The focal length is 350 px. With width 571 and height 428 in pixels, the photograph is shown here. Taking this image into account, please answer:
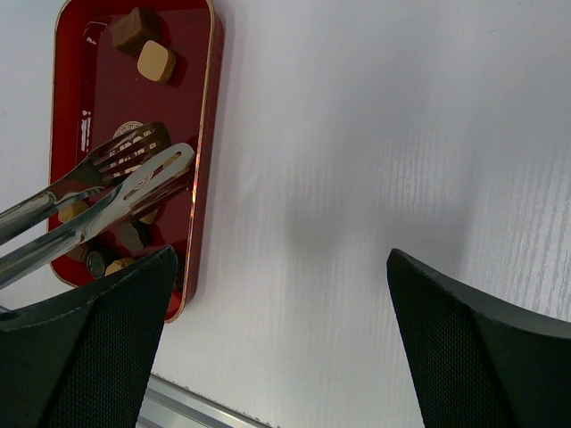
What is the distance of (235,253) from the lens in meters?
0.245

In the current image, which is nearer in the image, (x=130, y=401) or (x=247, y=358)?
(x=130, y=401)

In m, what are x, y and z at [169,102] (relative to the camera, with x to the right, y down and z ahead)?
(-0.089, -0.084, 0.262)

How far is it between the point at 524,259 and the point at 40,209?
26.1 centimetres

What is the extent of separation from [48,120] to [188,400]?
288 millimetres

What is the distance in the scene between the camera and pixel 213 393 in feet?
0.866

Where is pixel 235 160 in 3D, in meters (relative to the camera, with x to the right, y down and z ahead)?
(-0.035, -0.037, 0.240)

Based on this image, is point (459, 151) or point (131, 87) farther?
point (131, 87)

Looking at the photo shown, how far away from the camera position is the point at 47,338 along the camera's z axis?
7.0 cm

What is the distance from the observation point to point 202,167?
24.2 cm

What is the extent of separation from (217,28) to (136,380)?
0.694 ft

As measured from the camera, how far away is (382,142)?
19.5cm

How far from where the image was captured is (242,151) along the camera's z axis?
9.33 inches

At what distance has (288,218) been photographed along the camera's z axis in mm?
225

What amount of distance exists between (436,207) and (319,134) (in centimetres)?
7.9

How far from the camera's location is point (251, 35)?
0.748 feet

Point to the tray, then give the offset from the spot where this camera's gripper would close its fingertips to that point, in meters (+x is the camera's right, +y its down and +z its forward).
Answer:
[80,80], offset (-0.178, -0.135, 0.154)

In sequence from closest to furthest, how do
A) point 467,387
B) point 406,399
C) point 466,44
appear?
point 467,387, point 466,44, point 406,399
